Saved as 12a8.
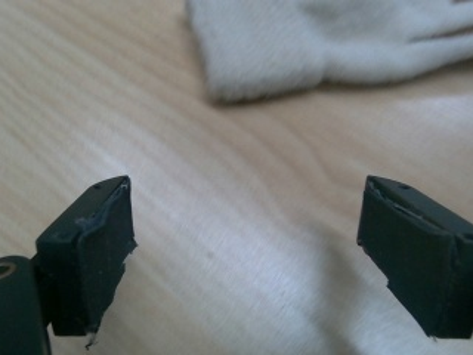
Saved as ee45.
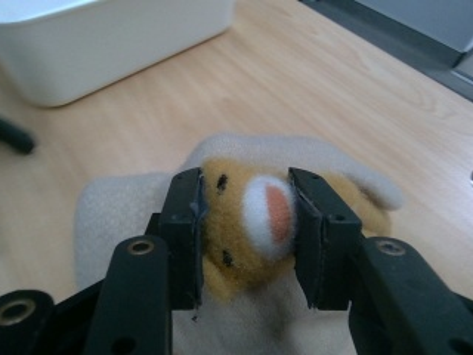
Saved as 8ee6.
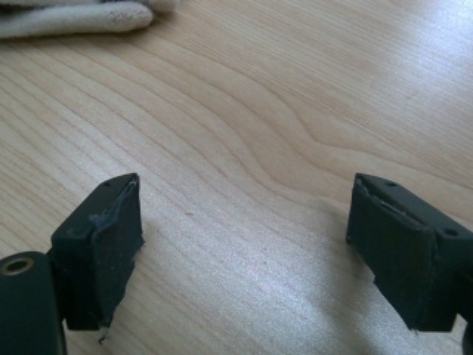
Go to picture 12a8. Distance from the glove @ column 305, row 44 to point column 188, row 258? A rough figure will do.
11 centimeters.
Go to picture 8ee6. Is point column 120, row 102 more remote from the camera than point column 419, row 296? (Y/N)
Y.
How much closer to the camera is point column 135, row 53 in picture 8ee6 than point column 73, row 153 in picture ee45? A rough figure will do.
13 centimeters.
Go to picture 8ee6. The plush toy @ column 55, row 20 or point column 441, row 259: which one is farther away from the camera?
The plush toy @ column 55, row 20.
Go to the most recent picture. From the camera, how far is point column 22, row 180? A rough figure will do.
11 centimeters.
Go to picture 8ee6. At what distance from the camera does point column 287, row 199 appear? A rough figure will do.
11 centimeters.
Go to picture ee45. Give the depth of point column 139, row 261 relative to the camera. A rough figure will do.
6 centimeters.
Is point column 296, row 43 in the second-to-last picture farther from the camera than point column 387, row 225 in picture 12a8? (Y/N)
Y.
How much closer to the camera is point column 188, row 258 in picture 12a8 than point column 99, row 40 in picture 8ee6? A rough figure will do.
4 centimeters.
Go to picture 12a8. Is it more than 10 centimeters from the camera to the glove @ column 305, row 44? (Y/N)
Y.
